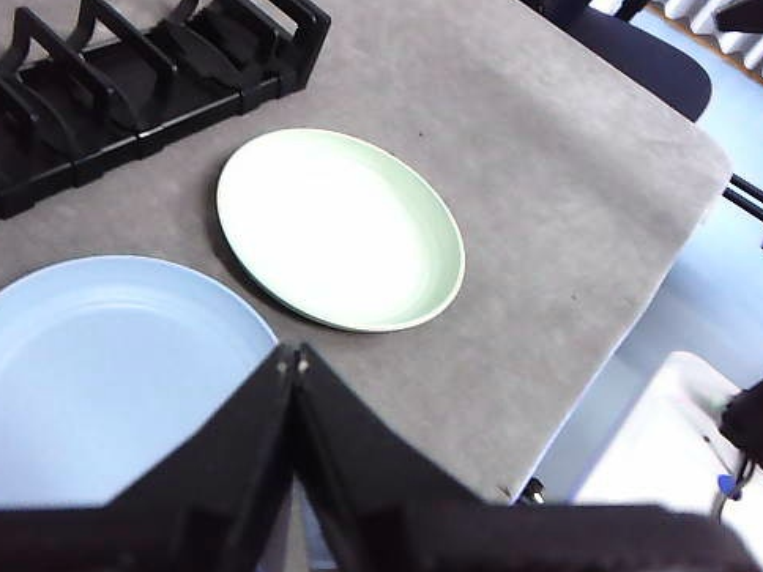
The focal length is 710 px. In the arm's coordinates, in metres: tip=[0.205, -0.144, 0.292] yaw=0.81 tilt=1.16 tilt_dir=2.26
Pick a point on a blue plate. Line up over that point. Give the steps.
Blue plate: at (93, 378)
Going straight down, the gripper lands: below the image
Gap right in the image: about -0.046 m
Gap up in the image: about 0.157 m
Image right, in the arm's axes = (cos(yaw), sin(yaw)) = (cos(0.81), sin(0.81)) = (0.689, 0.724)
Image up, in the arm's axes = (-sin(yaw), cos(yaw)) = (-0.724, 0.689)
Move = gap right * image right + gap up * image up = -0.046 * (0.689, 0.724) + 0.157 * (-0.724, 0.689) = (-0.145, 0.075) m
Goal = tip + move = (0.205, -0.144) + (-0.145, 0.075) = (0.060, -0.069) m
Length of the move = sqrt((-0.145)^2 + 0.075^2) = 0.163 m
Already lined up (within 0.02 m)? 0.163 >= 0.02, so no
